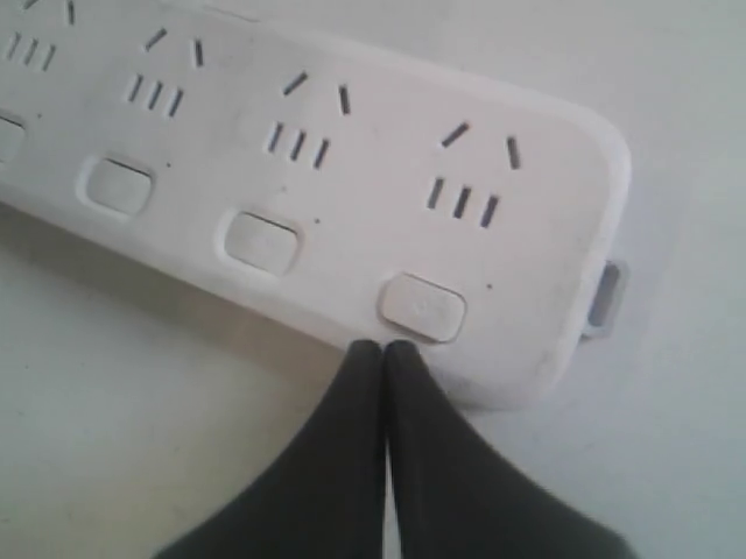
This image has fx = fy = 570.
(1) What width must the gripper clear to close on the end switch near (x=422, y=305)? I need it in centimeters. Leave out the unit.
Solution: 1
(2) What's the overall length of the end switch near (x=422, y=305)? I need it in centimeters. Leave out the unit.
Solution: 2
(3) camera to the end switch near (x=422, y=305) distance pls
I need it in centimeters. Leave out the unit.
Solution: 12
